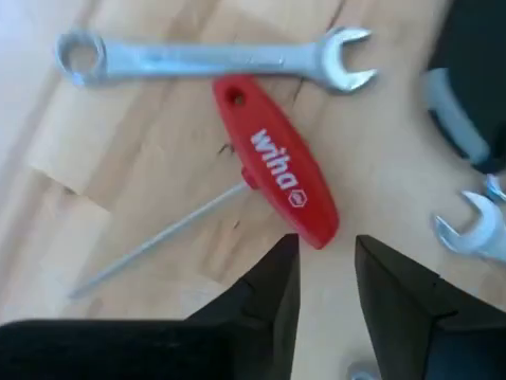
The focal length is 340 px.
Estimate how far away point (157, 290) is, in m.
0.15
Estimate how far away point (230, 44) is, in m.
0.14
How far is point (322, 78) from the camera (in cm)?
14.2
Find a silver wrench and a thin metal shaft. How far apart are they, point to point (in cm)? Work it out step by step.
Silver wrench: at (126, 59), depth ≈ 14.5 cm
Thin metal shaft: at (176, 228), depth ≈ 15.2 cm
Difference in the image plane ≈ 7.5 cm
Depth difference = 15.2 − 14.5 = 0.7 cm
Straight-line distance = √(difference in the image plane² + depth difference²) = √(7.5² + 0.7²) = 7.5 cm
